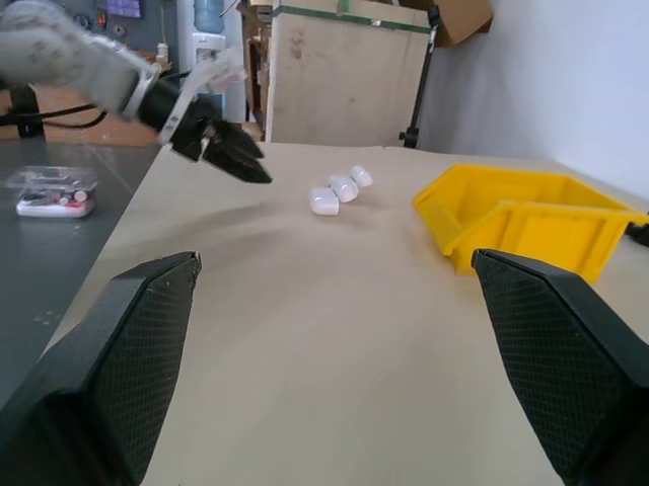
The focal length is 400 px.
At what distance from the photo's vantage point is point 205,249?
1.204 feet

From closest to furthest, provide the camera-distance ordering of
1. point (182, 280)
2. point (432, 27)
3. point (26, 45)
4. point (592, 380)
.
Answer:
1. point (592, 380)
2. point (182, 280)
3. point (26, 45)
4. point (432, 27)

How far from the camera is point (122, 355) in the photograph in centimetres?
6.3

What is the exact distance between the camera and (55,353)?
60 millimetres

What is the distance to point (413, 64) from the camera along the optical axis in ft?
4.077

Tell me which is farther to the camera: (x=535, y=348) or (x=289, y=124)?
(x=289, y=124)

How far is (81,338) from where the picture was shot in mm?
62

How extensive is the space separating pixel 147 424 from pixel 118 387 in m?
0.013

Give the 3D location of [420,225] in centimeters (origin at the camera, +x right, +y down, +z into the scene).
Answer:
(12.3, -2.0, 47.9)

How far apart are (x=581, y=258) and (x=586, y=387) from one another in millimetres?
372

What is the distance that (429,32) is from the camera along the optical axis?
44.96 inches

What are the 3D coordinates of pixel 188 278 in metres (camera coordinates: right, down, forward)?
(-0.032, 0.009, 0.098)

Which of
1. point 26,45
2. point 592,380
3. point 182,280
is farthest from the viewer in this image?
point 26,45

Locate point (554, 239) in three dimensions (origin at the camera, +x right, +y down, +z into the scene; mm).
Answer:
(215, -2, 360)

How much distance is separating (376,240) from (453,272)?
3.44 inches

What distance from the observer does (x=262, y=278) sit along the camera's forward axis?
0.335m

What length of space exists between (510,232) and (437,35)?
967 millimetres

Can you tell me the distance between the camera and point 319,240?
41.1cm

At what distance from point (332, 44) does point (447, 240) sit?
1.015 m

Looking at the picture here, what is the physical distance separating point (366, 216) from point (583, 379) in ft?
1.385

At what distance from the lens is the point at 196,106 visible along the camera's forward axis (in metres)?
0.374

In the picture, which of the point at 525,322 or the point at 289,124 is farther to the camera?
the point at 289,124

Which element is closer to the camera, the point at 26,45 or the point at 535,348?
the point at 535,348
